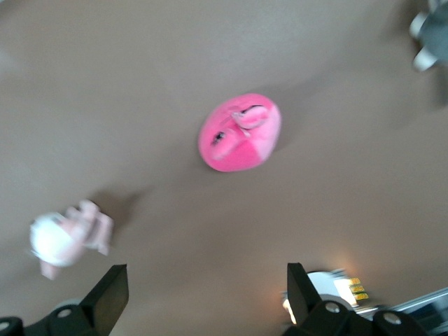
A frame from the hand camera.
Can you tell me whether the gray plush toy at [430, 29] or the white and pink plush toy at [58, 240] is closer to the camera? Pretty sure it's the gray plush toy.
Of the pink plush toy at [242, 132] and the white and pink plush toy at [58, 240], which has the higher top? It's the white and pink plush toy.
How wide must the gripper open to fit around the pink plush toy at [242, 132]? 16.8 cm or so.
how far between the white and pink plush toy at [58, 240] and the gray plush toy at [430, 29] Just about 84.9 cm.
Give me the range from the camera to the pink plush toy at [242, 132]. Somewhere near 57.3 cm.
